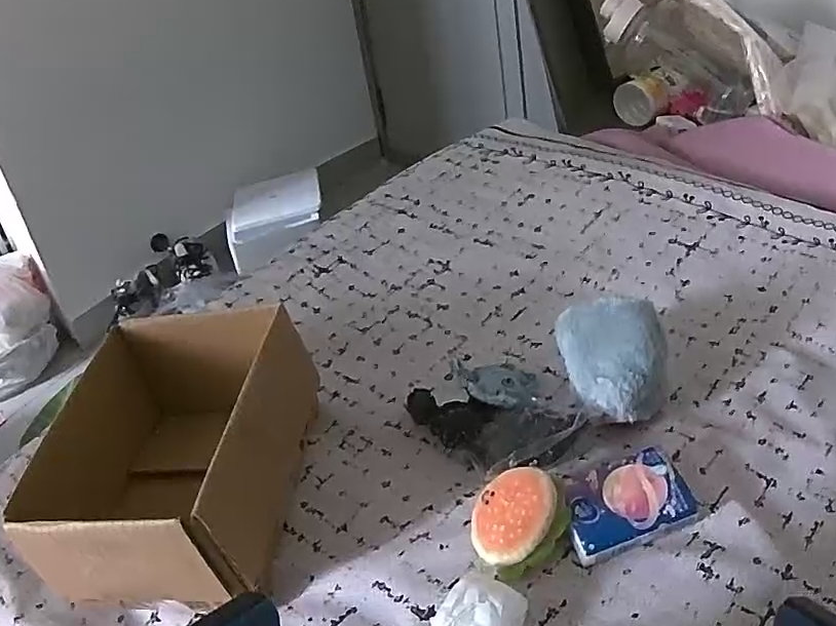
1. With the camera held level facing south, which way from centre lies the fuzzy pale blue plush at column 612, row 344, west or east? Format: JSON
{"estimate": "west"}
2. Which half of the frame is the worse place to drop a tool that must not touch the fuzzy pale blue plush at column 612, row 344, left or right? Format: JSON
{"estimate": "right"}
